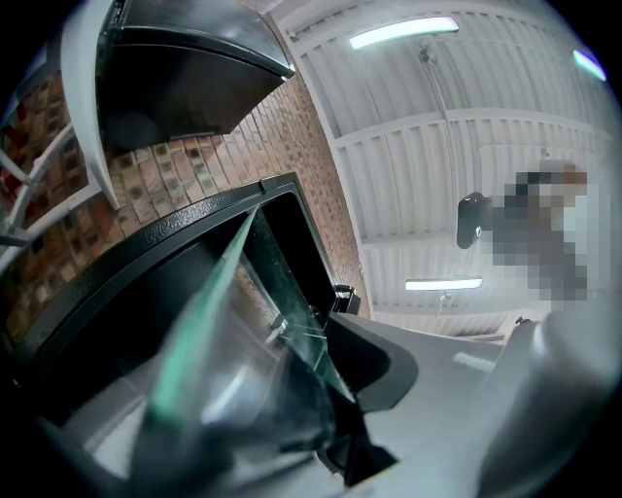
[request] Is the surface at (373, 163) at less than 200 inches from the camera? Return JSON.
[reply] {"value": true}
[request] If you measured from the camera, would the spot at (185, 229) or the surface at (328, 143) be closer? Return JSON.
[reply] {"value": "spot at (185, 229)"}
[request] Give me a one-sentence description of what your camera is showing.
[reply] A tilted fisheye view of a room with a white ribbed ceiling, a reddish-brown wall, a black-framed opening with clear green-edged panels close to the camera, and a pixelated area on the right.
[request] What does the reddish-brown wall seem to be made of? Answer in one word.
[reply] Brick
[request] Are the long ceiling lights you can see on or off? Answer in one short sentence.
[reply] They are on.
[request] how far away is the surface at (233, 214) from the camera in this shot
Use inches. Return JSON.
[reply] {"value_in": 6.8}
